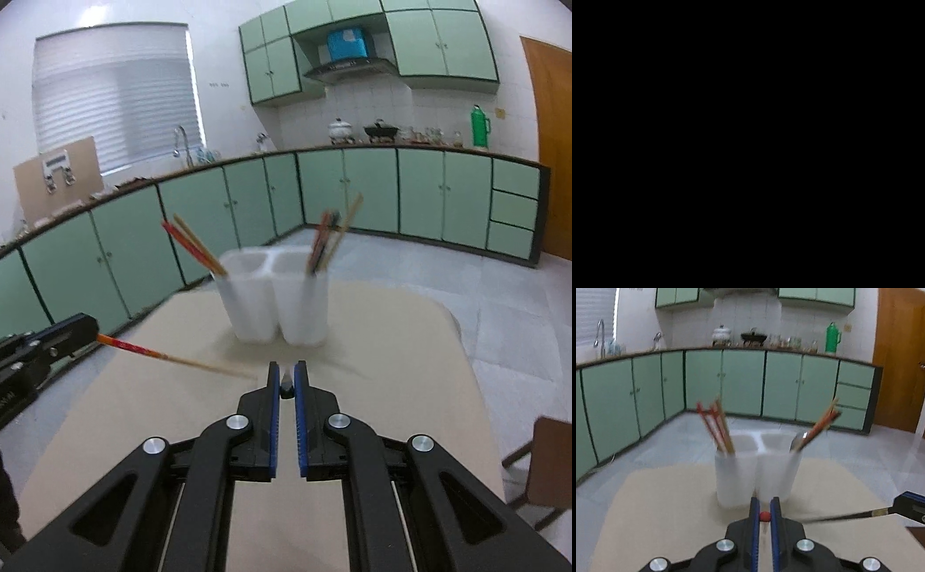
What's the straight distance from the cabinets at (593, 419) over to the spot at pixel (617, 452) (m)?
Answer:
About 0.4 m
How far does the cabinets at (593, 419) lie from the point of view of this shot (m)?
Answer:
About 1.2 m
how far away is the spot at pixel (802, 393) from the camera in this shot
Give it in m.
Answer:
About 2.1 m
